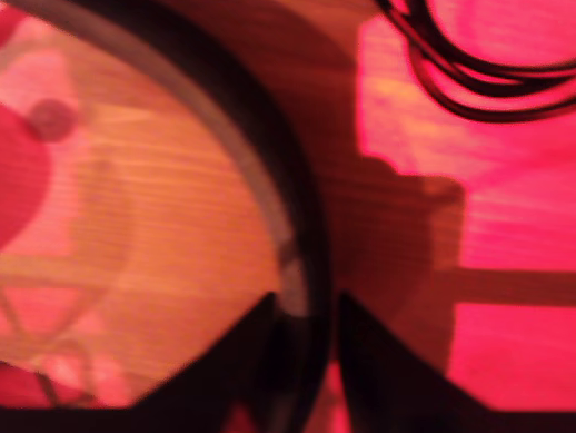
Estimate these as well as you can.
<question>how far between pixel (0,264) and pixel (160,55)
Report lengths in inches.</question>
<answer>The distance of pixel (0,264) from pixel (160,55) is about 3.6 inches.</answer>
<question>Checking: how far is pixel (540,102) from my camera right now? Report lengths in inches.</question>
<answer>The z-distance from the camera to pixel (540,102) is 4.8 inches.</answer>
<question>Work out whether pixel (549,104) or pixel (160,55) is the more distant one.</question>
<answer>Comparing pixel (160,55) and pixel (549,104), the more distant object is pixel (549,104).</answer>
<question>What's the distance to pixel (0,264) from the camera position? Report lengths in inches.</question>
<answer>Pixel (0,264) sits 5.9 inches from the camera.</answer>
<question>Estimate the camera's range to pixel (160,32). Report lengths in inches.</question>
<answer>Seen from the camera, pixel (160,32) lies at a depth of 3.9 inches.</answer>
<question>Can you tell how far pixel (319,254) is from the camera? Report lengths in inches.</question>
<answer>The distance between the camera and pixel (319,254) comes out to 4.4 inches.</answer>
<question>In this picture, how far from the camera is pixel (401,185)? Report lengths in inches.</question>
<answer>From the viewpoint of this photo, pixel (401,185) is 5.1 inches away.</answer>
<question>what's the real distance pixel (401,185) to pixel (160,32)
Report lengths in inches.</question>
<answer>Measured point to point, pixel (401,185) and pixel (160,32) are 2.7 inches apart.</answer>
